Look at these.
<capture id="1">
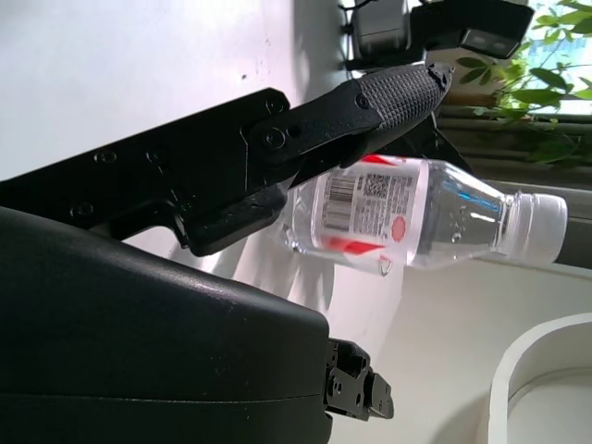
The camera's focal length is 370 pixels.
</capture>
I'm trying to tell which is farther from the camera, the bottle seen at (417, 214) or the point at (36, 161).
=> The bottle seen at (417, 214).
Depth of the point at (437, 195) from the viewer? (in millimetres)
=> Around 156 mm.
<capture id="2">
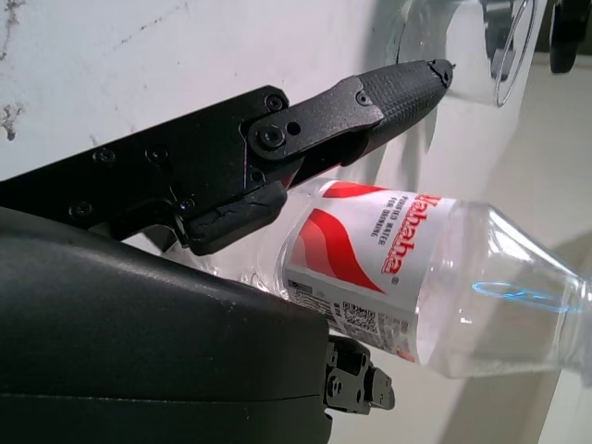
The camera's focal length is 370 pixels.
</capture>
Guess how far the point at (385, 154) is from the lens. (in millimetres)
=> Around 297 mm.
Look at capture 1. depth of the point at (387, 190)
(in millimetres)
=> Around 159 mm.
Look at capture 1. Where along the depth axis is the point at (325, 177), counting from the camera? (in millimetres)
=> Around 172 mm.
